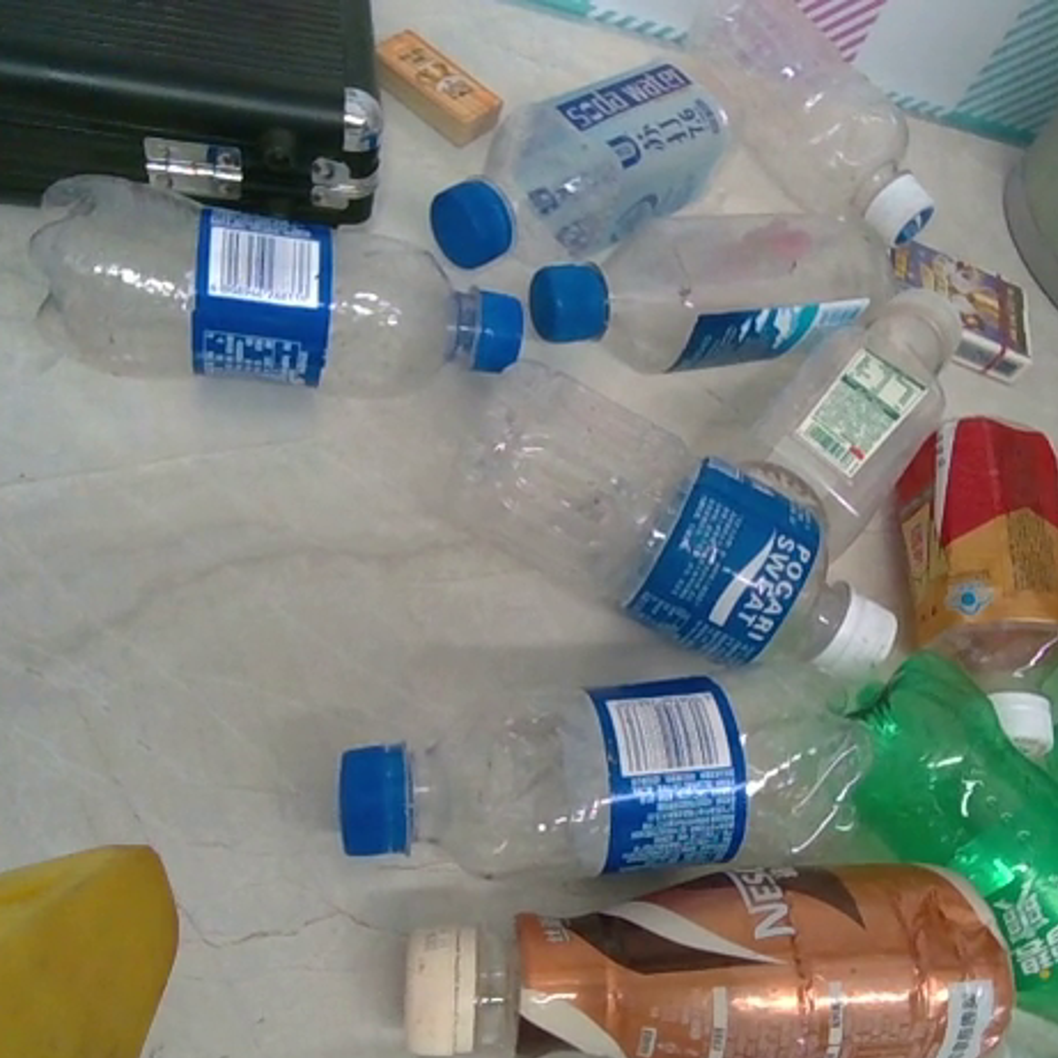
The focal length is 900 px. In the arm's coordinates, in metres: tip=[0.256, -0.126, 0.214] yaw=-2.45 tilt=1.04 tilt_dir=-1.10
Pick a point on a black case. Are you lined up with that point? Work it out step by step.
Black case: at (242, 104)
Spot straight below the gripper: (380, 1028)
Gap right in the image ≈ -0.091 m
Gap up in the image ≈ 0.276 m
Image right, in the arm's axes = (cos(yaw), sin(yaw)) = (cos(-2.45), sin(-2.45)) = (-0.770, -0.638)
Image up, in the arm's axes = (-sin(yaw), cos(yaw)) = (0.638, -0.770)
Move = gap right * image right + gap up * image up = -0.091 * (-0.770, -0.638) + 0.276 * (0.638, -0.770) = (0.246, -0.154) m
New position = tip + move = (0.256, -0.126) + (0.246, -0.154) = (0.502, -0.280) m
Distance to move = sqrt(0.246^2 + (-0.154)^2) = 0.290 m
Lined up (within 0.02 m)? 0.290 >= 0.02, so no
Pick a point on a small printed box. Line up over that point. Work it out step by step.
Small printed box: at (421, 74)
Spot straight below the gripper: (380, 1028)
Gap right in the image ≈ -0.034 m (as if seen from straight overhead; perspective puts the point's pixel right of the landing spot)
Gap up in the image ≈ 0.394 m
Image right, in the arm's axes = (cos(yaw), sin(yaw)) = (cos(-2.45), sin(-2.45)) = (-0.770, -0.638)
Image up, in the arm's axes = (-sin(yaw), cos(yaw)) = (0.638, -0.770)
Move = gap right * image right + gap up * image up = -0.034 * (-0.770, -0.638) + 0.394 * (0.638, -0.770) = (0.278, -0.282) m
New position = tip + move = (0.256, -0.126) + (0.278, -0.282) = (0.534, -0.408) m
Distance to move = sqrt(0.278^2 + (-0.282)^2) = 0.396 m
Lined up before the move (within 0.02 m)? 0.396 >= 0.02, so no
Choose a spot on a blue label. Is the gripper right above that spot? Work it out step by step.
Blue label: at (267, 269)
Spot straight below the gripper: (380, 1028)
Gap right in the image ≈ -0.070 m
Gap up in the image ≈ 0.211 m
Image right, in the arm's axes = (cos(yaw), sin(yaw)) = (cos(-2.45), sin(-2.45)) = (-0.770, -0.638)
Image up, in the arm's axes = (-sin(yaw), cos(yaw)) = (0.638, -0.770)
Move = gap right * image right + gap up * image up = -0.070 * (-0.770, -0.638) + 0.211 * (0.638, -0.770) = (0.189, -0.118) m
New position = tip + move = (0.256, -0.126) + (0.189, -0.118) = (0.445, -0.244) m
Distance to move = sqrt(0.189^2 + (-0.118)^2) = 0.223 m
Lined up (within 0.02 m)? 0.223 >= 0.02, so no
